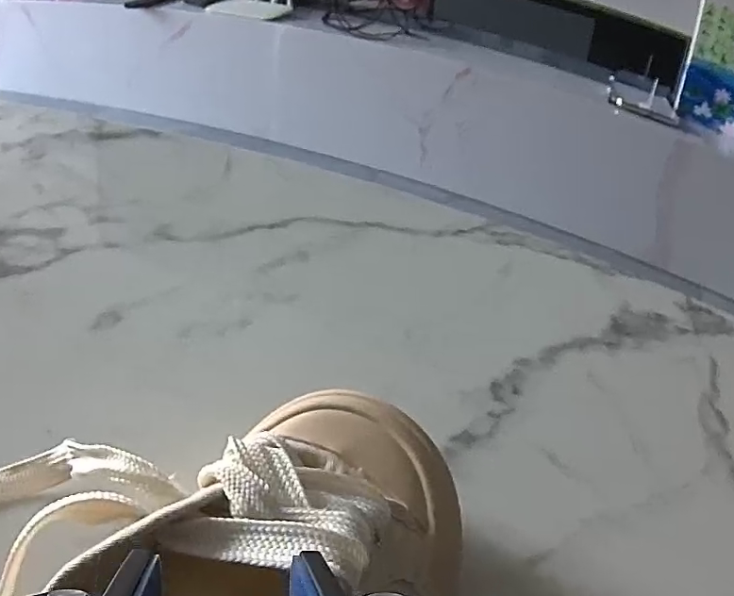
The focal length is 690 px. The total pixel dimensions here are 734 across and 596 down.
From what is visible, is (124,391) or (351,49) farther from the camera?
(351,49)

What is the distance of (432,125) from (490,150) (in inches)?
5.34

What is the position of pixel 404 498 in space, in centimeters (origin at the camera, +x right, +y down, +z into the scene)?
(1.4, 6.9, 23.9)

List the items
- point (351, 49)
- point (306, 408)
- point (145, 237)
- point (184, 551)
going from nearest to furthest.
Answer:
1. point (184, 551)
2. point (306, 408)
3. point (145, 237)
4. point (351, 49)

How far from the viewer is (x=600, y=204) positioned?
57.70 inches

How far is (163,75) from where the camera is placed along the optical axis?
1.684 m

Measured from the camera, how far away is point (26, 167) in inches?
21.45

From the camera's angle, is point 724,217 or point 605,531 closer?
point 605,531

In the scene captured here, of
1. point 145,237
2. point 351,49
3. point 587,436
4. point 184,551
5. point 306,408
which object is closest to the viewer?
point 184,551

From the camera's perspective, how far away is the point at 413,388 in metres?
0.380

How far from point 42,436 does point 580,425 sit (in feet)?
0.926

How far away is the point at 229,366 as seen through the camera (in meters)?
0.370

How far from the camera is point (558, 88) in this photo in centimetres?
142.1

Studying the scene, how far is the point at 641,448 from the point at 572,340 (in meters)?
0.095

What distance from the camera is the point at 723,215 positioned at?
136.0 centimetres

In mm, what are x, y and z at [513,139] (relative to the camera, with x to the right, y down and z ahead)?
(322, -343, 1478)

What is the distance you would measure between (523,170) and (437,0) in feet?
1.694

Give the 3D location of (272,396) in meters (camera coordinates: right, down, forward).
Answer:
(-0.048, 0.050, 0.355)

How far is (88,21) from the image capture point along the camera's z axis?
1.673 m

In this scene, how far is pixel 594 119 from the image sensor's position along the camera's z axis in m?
1.395

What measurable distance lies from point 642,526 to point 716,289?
1282 millimetres

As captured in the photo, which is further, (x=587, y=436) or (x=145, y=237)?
(x=145, y=237)

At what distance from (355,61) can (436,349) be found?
124.0 centimetres
